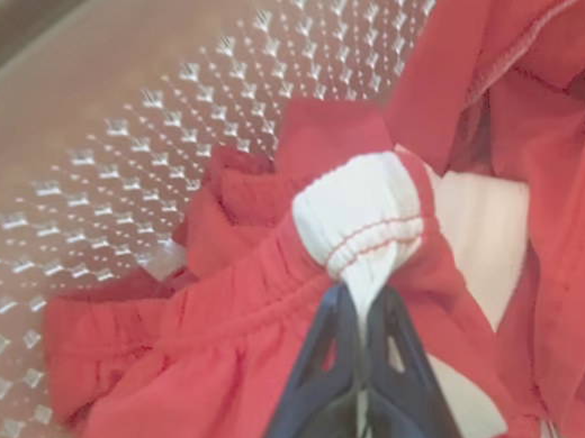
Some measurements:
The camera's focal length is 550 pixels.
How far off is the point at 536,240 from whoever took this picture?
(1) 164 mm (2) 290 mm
1
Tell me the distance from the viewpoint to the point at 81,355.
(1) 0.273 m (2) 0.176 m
2
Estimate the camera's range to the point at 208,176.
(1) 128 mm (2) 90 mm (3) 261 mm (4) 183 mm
4
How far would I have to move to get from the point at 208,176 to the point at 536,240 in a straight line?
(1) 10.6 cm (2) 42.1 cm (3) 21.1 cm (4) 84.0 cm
1
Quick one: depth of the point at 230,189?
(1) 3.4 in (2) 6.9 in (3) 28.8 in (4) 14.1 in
2
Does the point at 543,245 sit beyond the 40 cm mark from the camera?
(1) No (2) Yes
1
